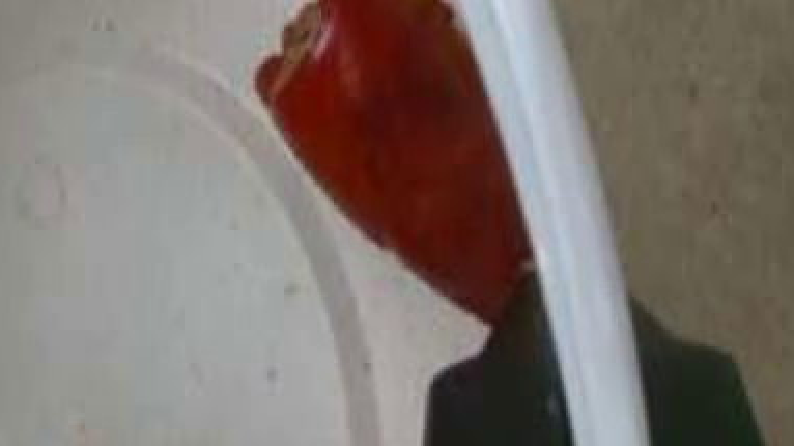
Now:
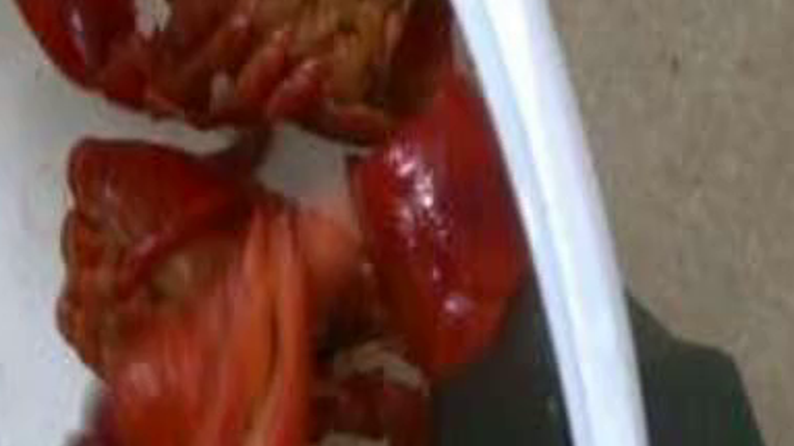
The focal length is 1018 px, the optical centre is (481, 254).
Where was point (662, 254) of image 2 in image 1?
[682, 283]
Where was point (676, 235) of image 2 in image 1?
[697, 264]
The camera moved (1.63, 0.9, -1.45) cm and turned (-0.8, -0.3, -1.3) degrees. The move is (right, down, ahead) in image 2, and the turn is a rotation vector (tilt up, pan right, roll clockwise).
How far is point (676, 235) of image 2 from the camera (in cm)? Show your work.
In image 1: (697, 264)
Lens distortion: small
With the camera's turn undone = (697, 264) rotated by (0.8, 0.3, 1.3) degrees = (702, 255)
Parallax in x = 702 − 676 = 26 px
Pixels from centre = 702 − 481 = 221 px
Depth = (focal length × move right − pixels from centre × move ahead) / parallax = (1018 × 1.63 − 221 × (-1.45)) / 26 = (1659.34 − (-320.45)) / 26 = 1979.79 / 26 = 76.1 cm
